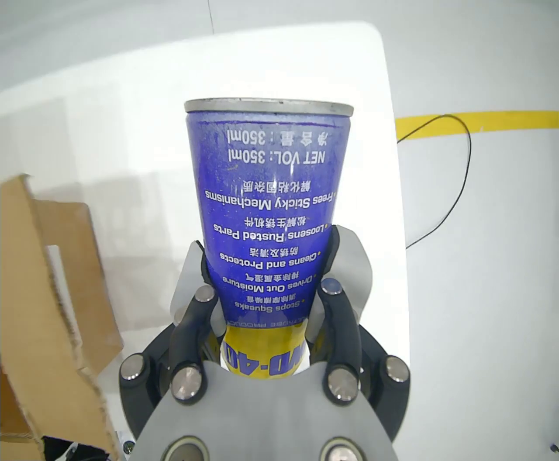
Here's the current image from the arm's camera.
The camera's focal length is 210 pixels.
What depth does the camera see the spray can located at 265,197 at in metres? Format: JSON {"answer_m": 0.07}
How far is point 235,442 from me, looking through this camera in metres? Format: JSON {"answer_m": 0.05}
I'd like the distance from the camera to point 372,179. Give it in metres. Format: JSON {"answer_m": 0.33}
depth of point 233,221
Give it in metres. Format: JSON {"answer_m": 0.08}
